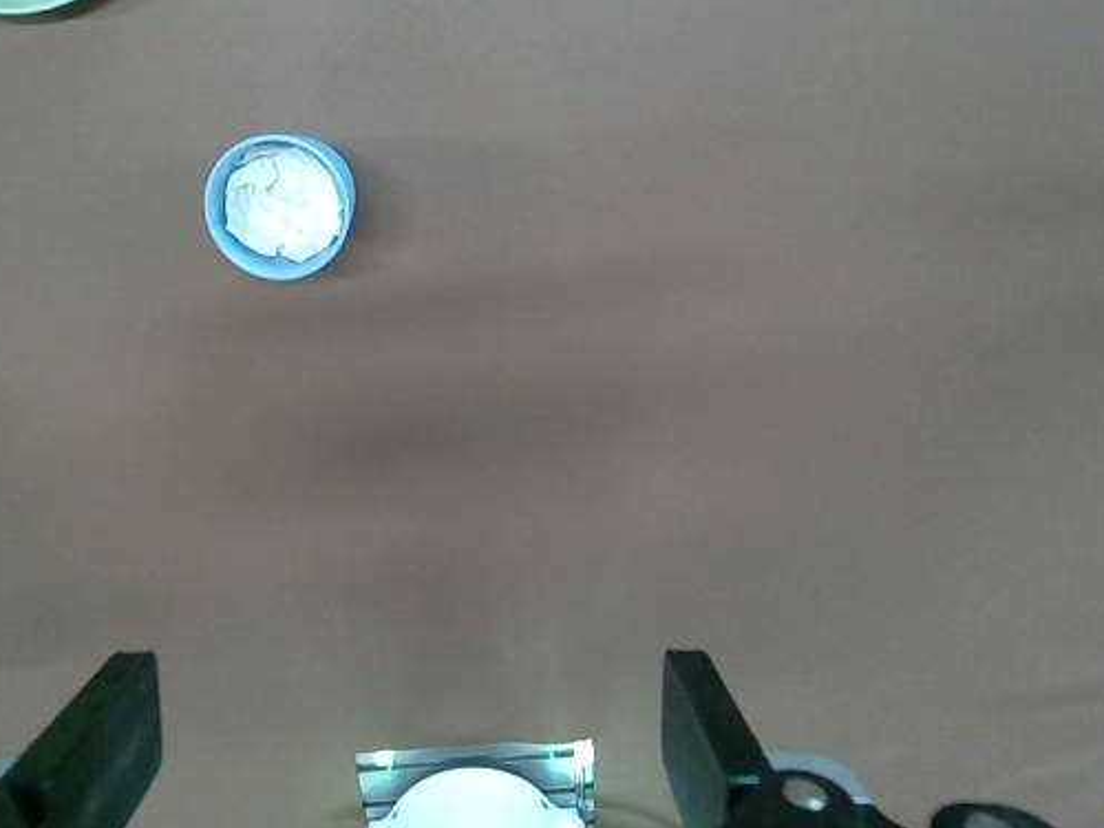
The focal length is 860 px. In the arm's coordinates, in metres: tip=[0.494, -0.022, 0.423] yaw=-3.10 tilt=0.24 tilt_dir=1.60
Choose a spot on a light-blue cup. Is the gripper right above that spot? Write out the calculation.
Light-blue cup: pixel (268, 268)
Going straight down, the gripper lands at: (453, 229)
Error right in the picture ~ -0.102 m
Error up in the picture ~ -0.001 m
Picture right, in the arm's axes = (cos(yaw), sin(yaw)) = (cos(-3.10), sin(-3.10)) = (-0.999, -0.042)
Picture up, in the arm's axes = (-sin(yaw), cos(yaw)) = (0.042, -0.999)
Move = error right * picture right + error up * picture up = -0.102 * (-0.999, -0.042) + (-0.001) * (0.042, -0.999) = (0.102, 0.005) m
Goal = tip + move = (0.494, -0.022) + (0.102, 0.005) = (0.596, -0.017) m
Distance to move = sqrt(0.102**2 + 0.005**2) = 0.102 m
Lined up (within 0.02 m)? 0.102 >= 0.02, so no
